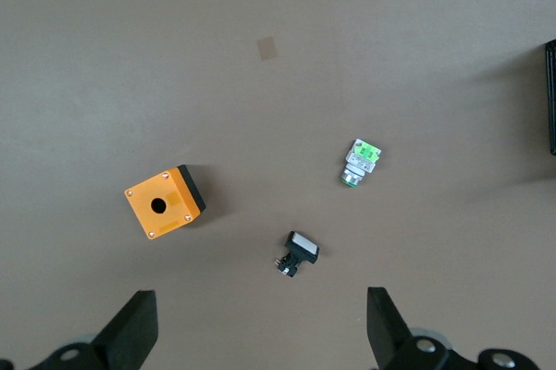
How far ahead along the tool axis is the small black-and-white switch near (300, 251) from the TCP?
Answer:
Around 0.342 m.
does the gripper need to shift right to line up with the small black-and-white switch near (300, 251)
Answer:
Yep.
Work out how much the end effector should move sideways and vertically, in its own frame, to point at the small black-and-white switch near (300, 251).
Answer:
0.030 m right, 0.097 m down.
